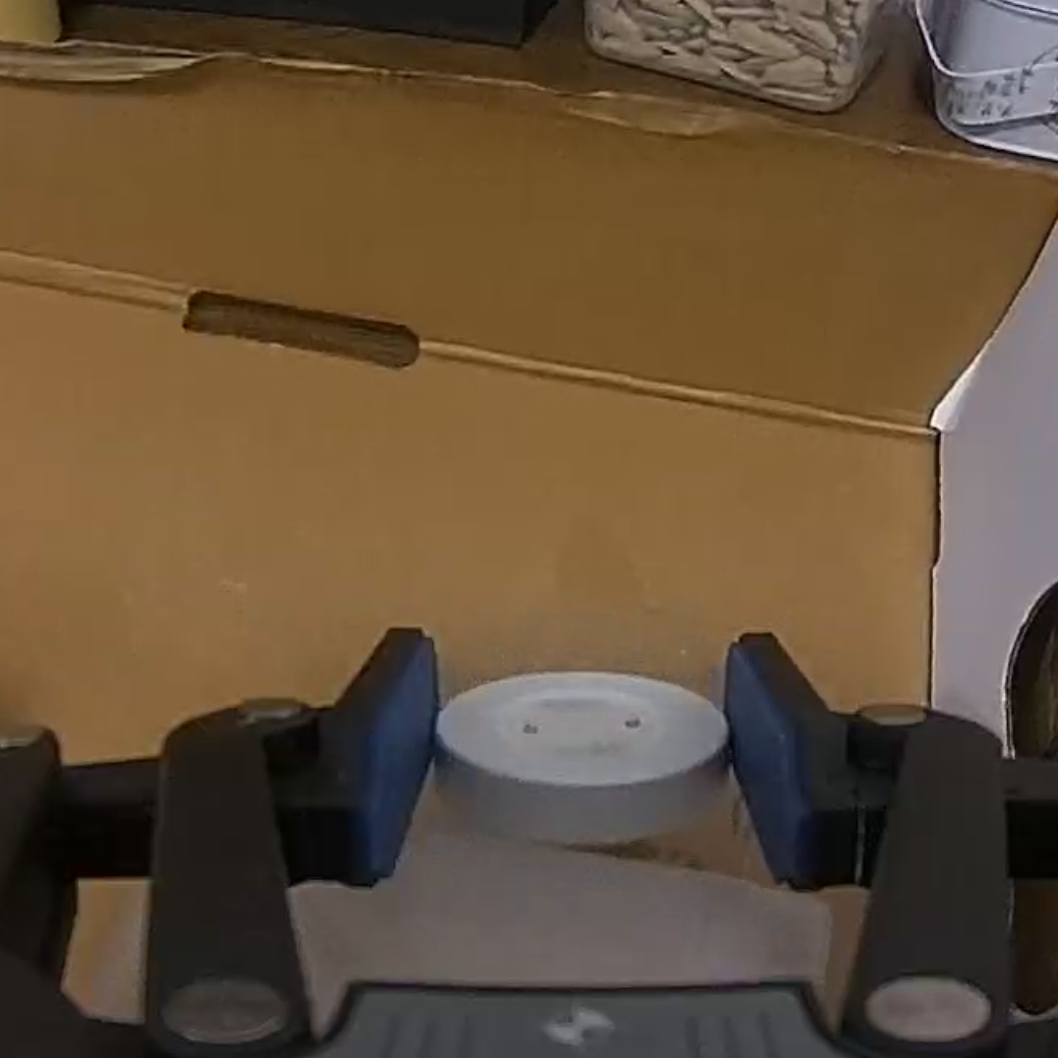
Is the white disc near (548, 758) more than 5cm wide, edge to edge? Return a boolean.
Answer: False
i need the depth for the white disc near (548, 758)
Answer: 0.121m
